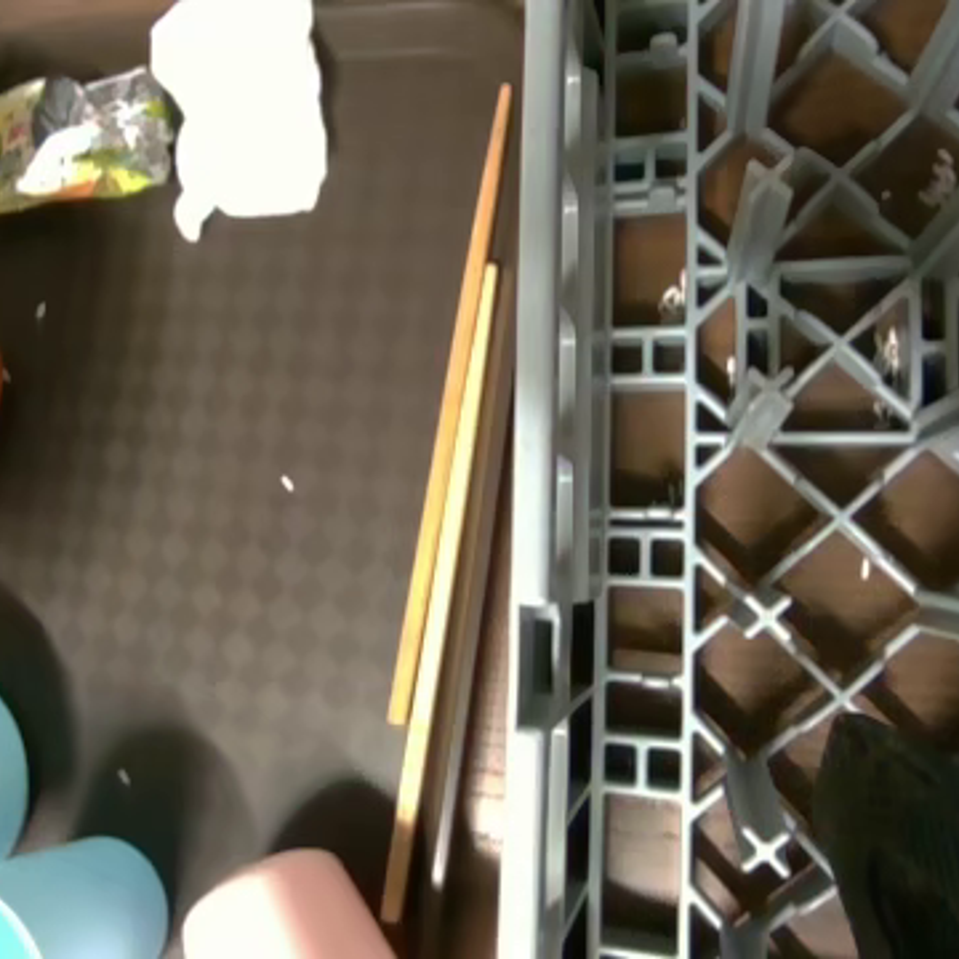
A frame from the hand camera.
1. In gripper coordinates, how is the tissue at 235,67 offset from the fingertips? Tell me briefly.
Approximately 0.059 m to the left, 0.076 m up and 0.309 m forward.
